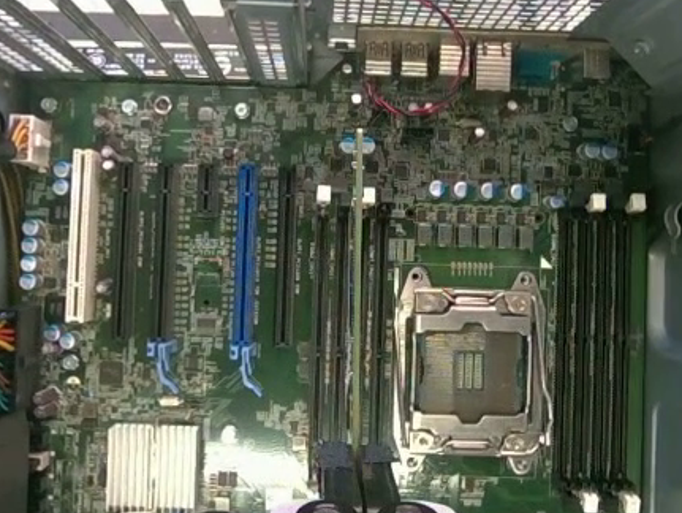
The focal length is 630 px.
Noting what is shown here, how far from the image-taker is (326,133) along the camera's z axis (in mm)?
321

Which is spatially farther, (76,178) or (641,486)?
(641,486)

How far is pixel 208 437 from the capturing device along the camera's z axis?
1.045 feet

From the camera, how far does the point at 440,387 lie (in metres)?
0.32

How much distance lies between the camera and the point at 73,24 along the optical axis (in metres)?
0.24

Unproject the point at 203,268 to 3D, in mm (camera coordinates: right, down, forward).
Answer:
(-71, 6, 319)

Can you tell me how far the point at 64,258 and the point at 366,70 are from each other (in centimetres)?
18.1

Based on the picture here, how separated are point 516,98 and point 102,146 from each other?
0.22 meters

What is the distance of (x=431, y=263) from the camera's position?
32.3 cm

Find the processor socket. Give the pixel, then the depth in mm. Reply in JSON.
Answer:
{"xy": [469, 368], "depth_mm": 321}

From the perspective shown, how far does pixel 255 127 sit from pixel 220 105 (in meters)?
0.02

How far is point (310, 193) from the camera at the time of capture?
321mm

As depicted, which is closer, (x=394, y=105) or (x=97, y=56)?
(x=97, y=56)

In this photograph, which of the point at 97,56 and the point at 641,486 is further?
the point at 641,486

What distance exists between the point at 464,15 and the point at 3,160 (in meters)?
0.21

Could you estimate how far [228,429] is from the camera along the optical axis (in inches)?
12.55

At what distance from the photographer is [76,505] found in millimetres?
316

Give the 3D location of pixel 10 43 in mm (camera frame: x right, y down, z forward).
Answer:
(-144, -93, 261)
